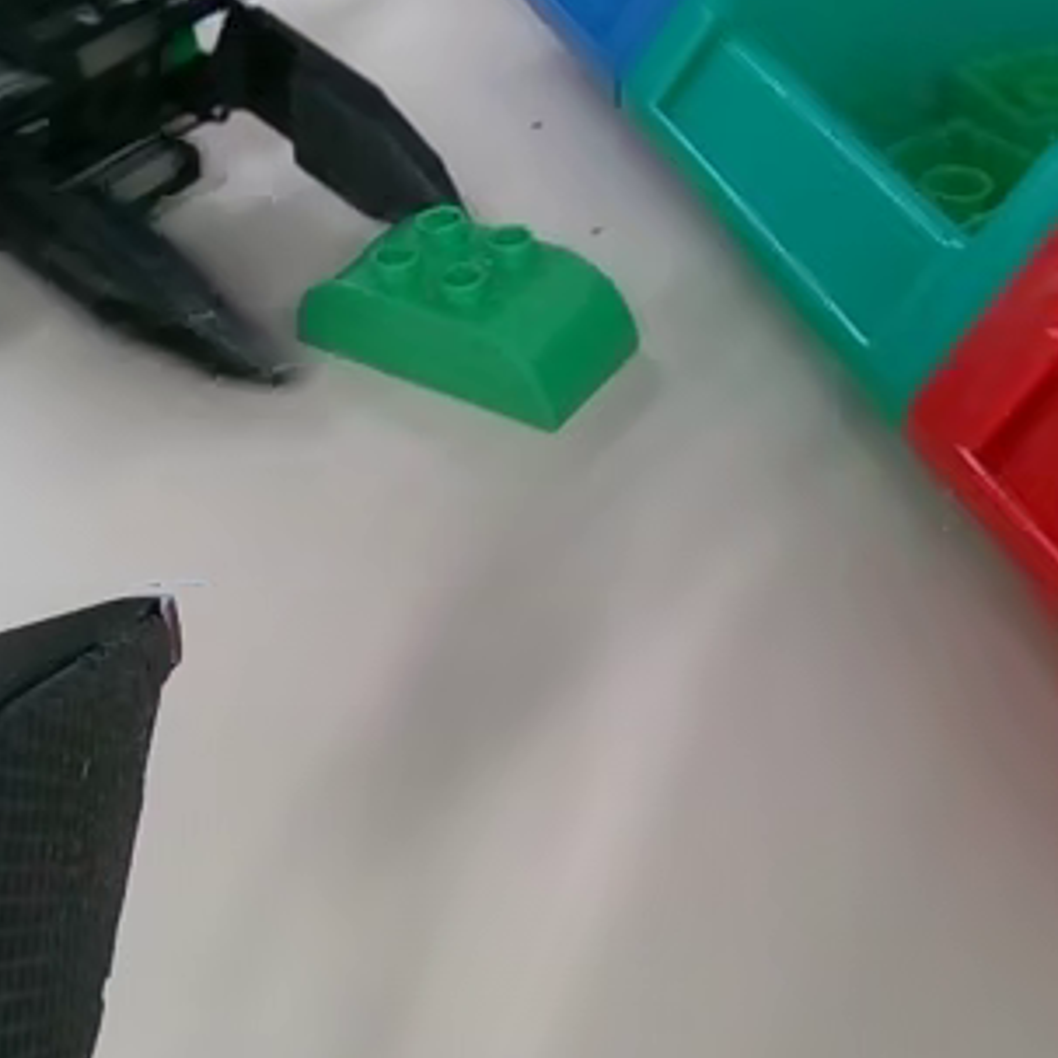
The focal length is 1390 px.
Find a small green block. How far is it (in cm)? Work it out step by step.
Location: (494, 319)
Edges: (355, 265), (625, 361)
Span in pixels = sqrt((625 - 355)**2 + (361 - 265)**2) = 287 px
True span ~ 5.5 cm
Depth = focal length * true span / span in pixels = 1390 * 5.5 / 287 = 26.6 cm
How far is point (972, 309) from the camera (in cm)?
20.2
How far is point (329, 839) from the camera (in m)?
0.198
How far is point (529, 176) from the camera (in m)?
0.323
